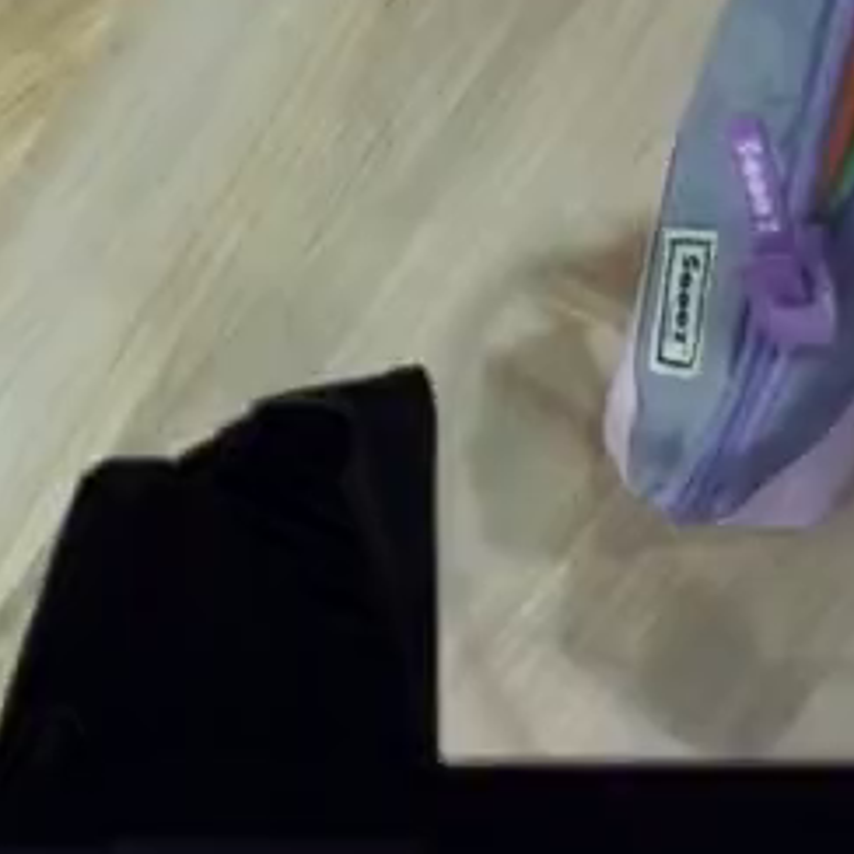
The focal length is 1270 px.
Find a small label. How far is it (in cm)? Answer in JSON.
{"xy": [691, 246], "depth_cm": 32.7}
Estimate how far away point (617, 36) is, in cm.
40.3
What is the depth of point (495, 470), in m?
0.41
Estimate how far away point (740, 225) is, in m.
0.31
